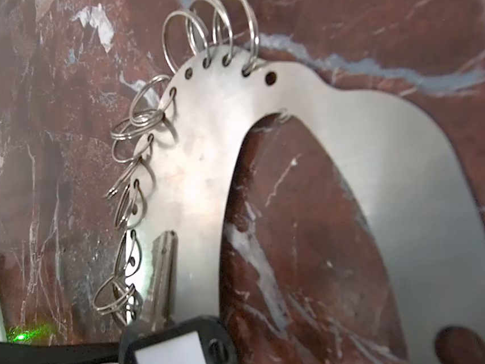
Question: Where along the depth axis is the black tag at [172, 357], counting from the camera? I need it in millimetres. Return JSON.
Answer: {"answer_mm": 118}

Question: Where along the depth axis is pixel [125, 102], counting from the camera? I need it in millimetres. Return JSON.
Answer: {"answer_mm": 171}

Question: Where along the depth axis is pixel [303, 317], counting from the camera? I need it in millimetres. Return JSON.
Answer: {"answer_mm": 106}

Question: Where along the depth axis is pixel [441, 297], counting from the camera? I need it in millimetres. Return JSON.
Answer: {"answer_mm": 86}

